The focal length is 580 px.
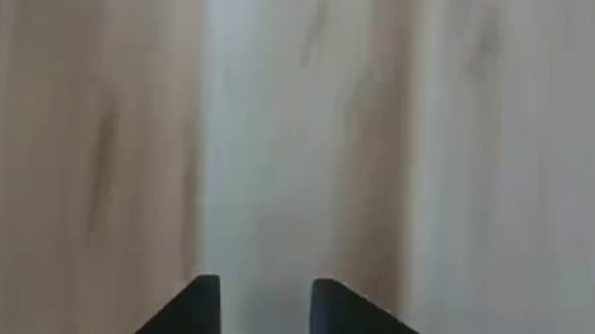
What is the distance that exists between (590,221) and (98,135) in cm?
10.8

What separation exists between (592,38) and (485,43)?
0.083ft

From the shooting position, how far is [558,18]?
0.14m

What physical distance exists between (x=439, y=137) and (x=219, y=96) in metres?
0.05

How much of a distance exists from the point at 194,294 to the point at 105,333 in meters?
0.03

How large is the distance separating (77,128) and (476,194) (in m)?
0.08

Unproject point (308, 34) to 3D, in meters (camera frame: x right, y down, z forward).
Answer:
(0.002, -0.027, 0.120)

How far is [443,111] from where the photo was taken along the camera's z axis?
0.13 meters

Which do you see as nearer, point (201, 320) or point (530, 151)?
point (201, 320)

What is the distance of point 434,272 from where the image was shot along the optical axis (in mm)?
126

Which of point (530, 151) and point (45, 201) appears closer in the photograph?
point (45, 201)

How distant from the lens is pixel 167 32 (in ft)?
0.37

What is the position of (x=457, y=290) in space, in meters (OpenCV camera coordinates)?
(0.034, 0.027, 0.127)

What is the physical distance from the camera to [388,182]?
4.88 inches

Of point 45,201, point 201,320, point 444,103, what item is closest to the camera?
point 201,320

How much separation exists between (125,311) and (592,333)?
0.339 ft

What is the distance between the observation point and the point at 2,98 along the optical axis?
105mm

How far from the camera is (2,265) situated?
10.4 cm

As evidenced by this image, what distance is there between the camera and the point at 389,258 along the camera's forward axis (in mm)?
124

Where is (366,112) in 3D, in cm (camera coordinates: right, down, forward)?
(1.4, -1.1, 12.3)

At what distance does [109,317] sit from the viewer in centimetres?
10.9

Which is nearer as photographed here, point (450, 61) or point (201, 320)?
point (201, 320)

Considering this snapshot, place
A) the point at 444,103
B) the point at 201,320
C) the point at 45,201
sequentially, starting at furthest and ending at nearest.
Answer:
1. the point at 444,103
2. the point at 45,201
3. the point at 201,320
